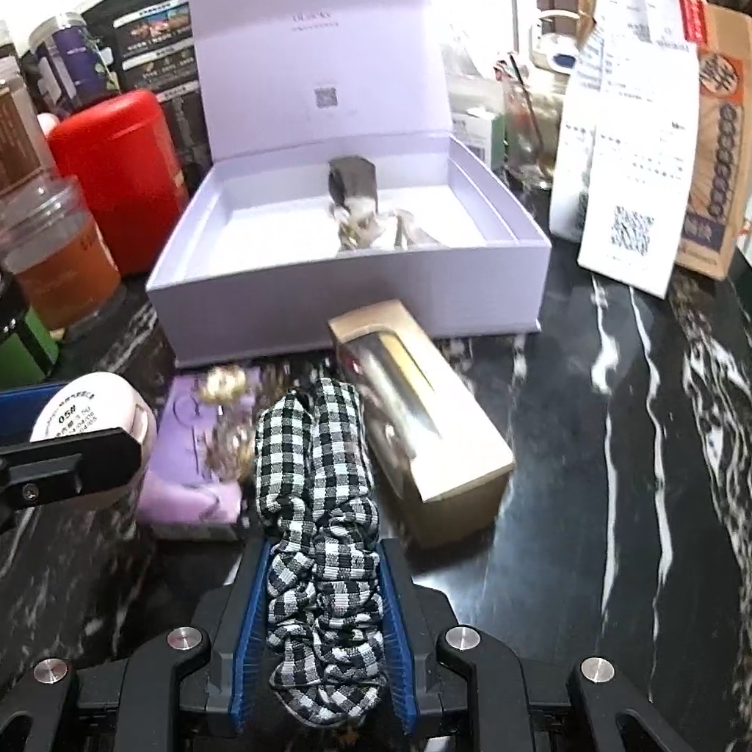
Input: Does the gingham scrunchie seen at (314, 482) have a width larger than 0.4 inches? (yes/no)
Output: Yes
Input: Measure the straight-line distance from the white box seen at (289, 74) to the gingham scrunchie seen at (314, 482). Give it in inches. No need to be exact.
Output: Estimated: 15 inches.
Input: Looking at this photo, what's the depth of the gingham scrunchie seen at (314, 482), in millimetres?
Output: That's 115 millimetres.
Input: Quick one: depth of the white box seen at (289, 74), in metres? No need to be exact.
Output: I'd estimate 0.31 metres.
